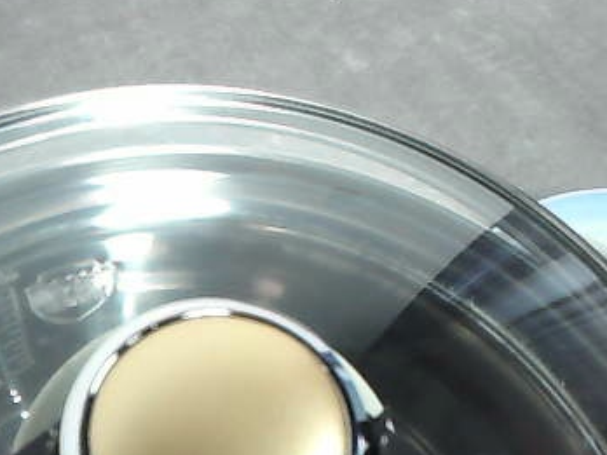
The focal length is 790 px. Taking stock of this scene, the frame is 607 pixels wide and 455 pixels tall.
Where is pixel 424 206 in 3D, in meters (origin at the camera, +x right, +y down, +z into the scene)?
(0.029, -0.005, 0.199)

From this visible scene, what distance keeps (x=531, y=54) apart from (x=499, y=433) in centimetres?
36.7

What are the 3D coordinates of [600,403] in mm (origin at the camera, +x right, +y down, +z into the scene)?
(66, 40, 183)

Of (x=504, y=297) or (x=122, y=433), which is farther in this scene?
(x=504, y=297)

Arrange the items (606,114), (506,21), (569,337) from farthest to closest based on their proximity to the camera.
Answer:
(506,21) > (606,114) > (569,337)

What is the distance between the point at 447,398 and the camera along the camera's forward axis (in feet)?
0.617

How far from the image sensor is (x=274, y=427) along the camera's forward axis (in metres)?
0.106

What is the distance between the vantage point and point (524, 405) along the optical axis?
185mm

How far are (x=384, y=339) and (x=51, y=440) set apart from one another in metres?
0.097

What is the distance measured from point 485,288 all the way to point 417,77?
0.305m

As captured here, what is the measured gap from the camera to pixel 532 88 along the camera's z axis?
0.488 meters

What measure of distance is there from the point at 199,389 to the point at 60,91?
0.357m

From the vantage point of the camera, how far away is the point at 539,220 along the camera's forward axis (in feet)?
0.648

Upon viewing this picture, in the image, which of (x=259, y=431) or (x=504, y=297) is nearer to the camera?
(x=259, y=431)

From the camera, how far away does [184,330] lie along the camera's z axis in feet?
0.367

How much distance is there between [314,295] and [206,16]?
1.085ft

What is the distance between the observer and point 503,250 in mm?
195

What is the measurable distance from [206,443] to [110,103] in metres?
0.115

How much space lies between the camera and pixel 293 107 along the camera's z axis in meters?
0.205

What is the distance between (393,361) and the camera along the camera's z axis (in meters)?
0.191

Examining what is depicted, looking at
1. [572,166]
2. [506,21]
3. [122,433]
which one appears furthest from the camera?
[506,21]

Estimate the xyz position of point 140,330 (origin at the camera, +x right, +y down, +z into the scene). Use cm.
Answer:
(-2.4, 1.5, 11.3)
